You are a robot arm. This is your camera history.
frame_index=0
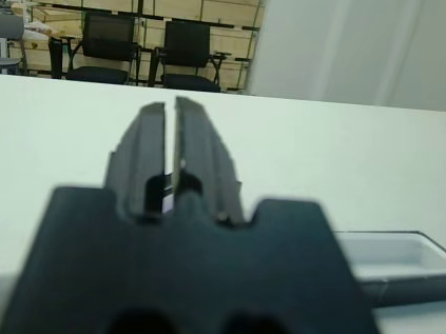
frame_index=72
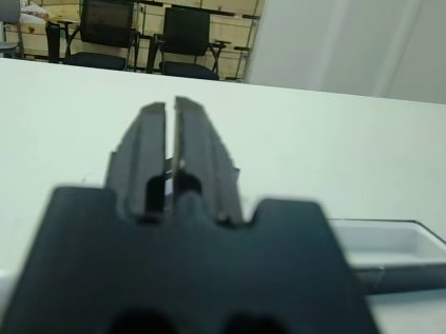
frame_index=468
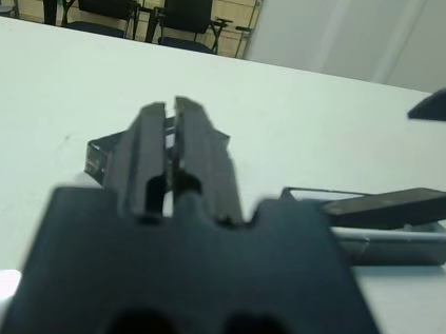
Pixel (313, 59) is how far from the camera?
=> The estimated depth of pixel (313, 59) from the camera is 303.9 cm.
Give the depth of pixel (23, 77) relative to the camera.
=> Pixel (23, 77) has a depth from the camera of 31.1 cm.
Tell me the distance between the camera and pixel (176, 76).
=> From the viewpoint of this photo, pixel (176, 76) is 46.5 cm away.
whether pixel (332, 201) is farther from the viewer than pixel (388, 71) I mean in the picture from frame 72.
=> No.
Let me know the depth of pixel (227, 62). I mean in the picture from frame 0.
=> The image puts pixel (227, 62) at a depth of 321.9 cm.
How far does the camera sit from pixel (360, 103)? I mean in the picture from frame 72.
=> Pixel (360, 103) appears at a camera distance of 72.7 cm.
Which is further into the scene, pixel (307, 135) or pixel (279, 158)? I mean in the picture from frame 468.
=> Out of pixel (307, 135) and pixel (279, 158), the one further from the camera is pixel (307, 135).
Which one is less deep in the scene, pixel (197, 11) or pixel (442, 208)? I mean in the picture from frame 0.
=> Of pixel (197, 11) and pixel (442, 208), the shallower in depth is pixel (442, 208).
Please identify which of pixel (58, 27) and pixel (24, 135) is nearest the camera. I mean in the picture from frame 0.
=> Pixel (58, 27) and pixel (24, 135) differ in depth, and the closer of them is pixel (24, 135).
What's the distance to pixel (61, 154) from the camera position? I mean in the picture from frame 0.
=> The camera is separated from pixel (61, 154) by 31.3 cm.
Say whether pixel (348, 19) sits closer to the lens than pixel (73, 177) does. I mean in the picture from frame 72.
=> No.
